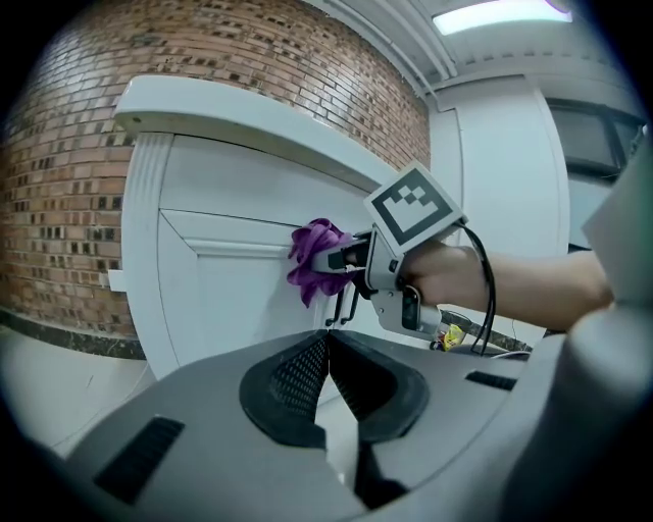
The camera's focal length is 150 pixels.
Tell me the distance from the camera to the surface at <318, 366>. Spell it out.
nine centimetres
Estimate depth: the purple cloth at <307, 258>. Spell it out.
twenty-one centimetres
Which is nearest the camera out of the surface at <368, 235> and the white cabinet at <220, 307>?
the surface at <368, 235>
What's the range from the camera to the surface at <318, 215>? Spell it out.
twenty-three centimetres
Which is further off, the surface at <209, 243> or the surface at <380, 126>?
the surface at <380, 126>
How far do you reckon the purple cloth at <307, 258> is from the surface at <318, 215>? Spell it out.
seven centimetres
i need the depth for the surface at <251, 184>
Spell it out.
seventeen centimetres
